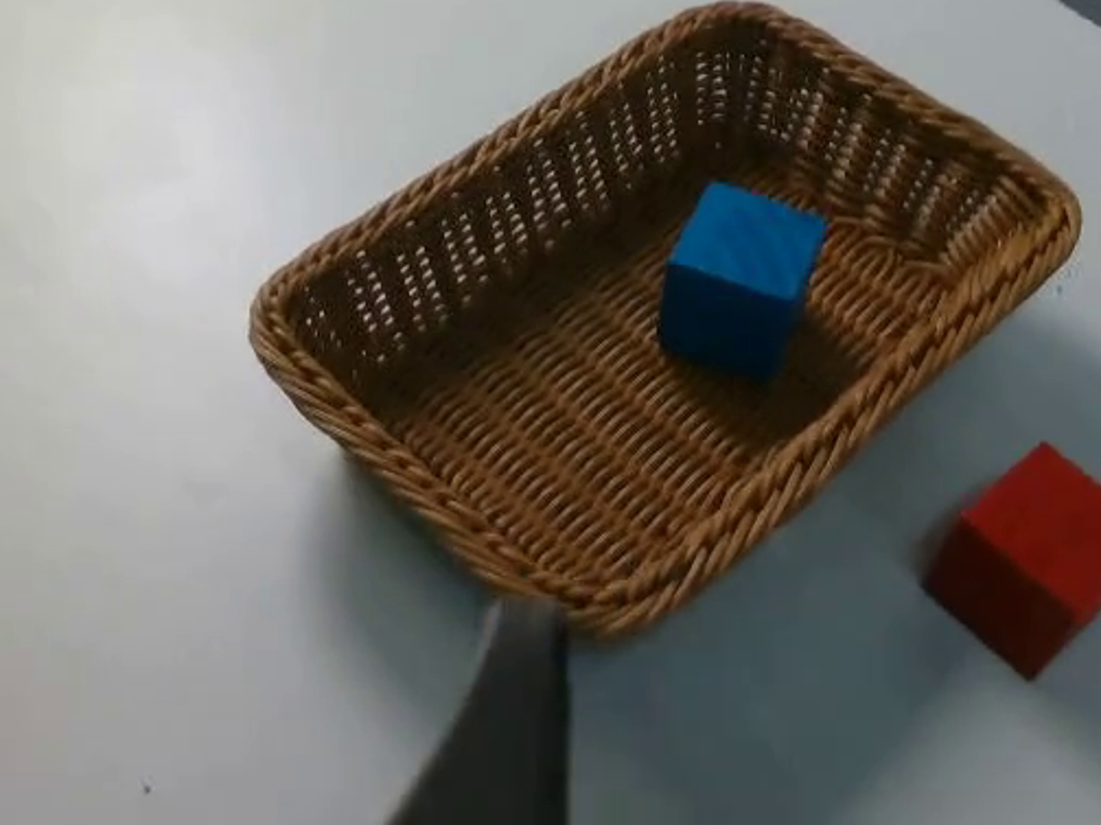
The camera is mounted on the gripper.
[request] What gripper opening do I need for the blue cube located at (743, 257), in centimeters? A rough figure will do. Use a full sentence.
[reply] In reality, the blue cube located at (743, 257) is 5 cm wide.
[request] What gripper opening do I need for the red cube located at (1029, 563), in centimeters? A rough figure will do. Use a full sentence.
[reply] In reality, the red cube located at (1029, 563) is 7 cm wide.
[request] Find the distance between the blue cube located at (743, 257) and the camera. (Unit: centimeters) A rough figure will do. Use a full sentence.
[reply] Measured from the camera, the blue cube located at (743, 257) is 51 cm away.
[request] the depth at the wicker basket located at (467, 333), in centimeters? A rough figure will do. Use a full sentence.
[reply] The wicker basket located at (467, 333) has a depth from the camera of 55 cm.
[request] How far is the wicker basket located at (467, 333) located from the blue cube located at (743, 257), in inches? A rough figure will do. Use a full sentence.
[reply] The segment joining the wicker basket located at (467, 333) and the blue cube located at (743, 257) has a length of 5 in.
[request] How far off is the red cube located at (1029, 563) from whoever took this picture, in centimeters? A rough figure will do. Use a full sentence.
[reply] From the lens, the red cube located at (1029, 563) is about 44 cm away.
